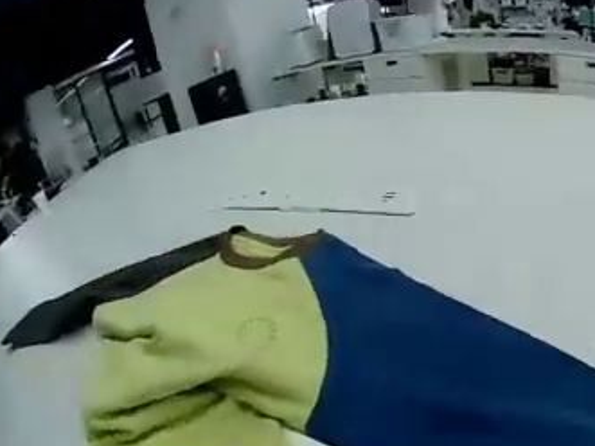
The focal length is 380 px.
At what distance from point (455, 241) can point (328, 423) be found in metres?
0.208

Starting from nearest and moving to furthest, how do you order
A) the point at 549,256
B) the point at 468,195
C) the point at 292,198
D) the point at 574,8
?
the point at 549,256 < the point at 468,195 < the point at 292,198 < the point at 574,8

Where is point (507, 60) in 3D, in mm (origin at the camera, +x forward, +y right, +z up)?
(3825, 2354, 2122)

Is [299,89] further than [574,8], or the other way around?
[574,8]

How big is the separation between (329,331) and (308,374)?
0.044m

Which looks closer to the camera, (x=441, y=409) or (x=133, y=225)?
(x=441, y=409)

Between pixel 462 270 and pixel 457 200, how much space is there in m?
0.127

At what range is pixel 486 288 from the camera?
265mm

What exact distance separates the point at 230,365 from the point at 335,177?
1.178ft

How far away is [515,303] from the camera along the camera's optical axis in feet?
0.795

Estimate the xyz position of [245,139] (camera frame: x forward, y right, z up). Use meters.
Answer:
(0.943, -0.138, 0.211)

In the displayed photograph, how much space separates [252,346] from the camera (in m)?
0.274

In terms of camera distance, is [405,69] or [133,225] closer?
[133,225]

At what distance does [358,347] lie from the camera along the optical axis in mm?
252

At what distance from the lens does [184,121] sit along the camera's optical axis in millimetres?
3174

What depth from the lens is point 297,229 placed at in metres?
0.440

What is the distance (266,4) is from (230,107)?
0.922m

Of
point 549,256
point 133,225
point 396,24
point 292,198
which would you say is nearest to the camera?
point 549,256

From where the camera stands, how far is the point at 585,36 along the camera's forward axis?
3646mm

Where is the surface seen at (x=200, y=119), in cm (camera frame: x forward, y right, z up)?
(279.3, -77.3, 79.8)

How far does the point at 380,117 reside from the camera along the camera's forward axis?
2.559 ft

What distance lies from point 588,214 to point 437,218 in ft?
0.535

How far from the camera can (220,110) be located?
267.8 cm
